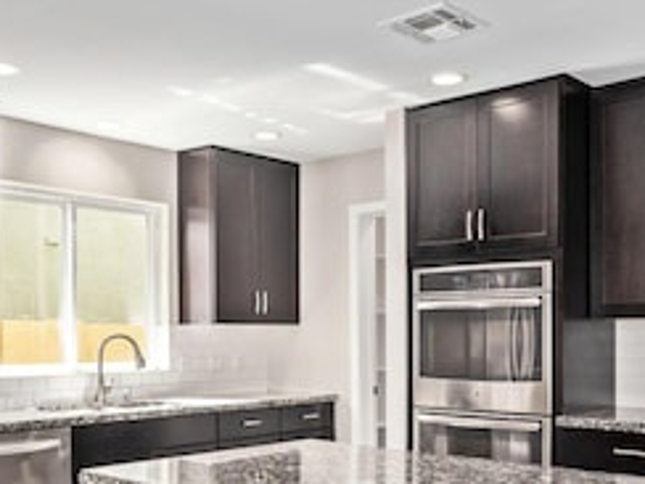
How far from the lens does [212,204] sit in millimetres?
5367

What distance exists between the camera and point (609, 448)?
12.1 ft

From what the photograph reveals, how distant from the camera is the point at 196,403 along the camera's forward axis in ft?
15.6

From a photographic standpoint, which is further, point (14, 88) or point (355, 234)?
point (355, 234)

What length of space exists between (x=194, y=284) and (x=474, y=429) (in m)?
2.06

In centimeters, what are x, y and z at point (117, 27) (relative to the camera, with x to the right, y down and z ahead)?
(-76, -78, 338)

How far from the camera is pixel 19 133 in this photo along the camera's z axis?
477 cm

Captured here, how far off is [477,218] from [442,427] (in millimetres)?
1019

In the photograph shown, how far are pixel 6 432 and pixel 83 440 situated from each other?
0.40 m

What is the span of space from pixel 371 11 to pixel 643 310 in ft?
6.07

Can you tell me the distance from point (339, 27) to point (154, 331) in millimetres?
2629

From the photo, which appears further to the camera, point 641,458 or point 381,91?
point 381,91

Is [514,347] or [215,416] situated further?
[215,416]

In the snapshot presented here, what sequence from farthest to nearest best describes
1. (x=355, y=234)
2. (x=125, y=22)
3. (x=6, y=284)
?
(x=355, y=234)
(x=6, y=284)
(x=125, y=22)

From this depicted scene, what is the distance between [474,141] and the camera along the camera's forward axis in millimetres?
4281

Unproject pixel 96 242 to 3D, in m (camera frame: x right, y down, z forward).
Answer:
(-1.31, 0.01, 5.14)

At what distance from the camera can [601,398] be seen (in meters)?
4.21

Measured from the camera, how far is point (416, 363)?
4343 mm

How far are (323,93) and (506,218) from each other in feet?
3.43

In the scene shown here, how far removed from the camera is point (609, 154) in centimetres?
415

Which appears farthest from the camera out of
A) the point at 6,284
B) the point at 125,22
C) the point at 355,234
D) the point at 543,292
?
the point at 355,234

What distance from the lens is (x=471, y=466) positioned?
2194 millimetres

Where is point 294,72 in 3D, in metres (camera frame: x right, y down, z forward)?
(-0.12, -0.73, 3.95)
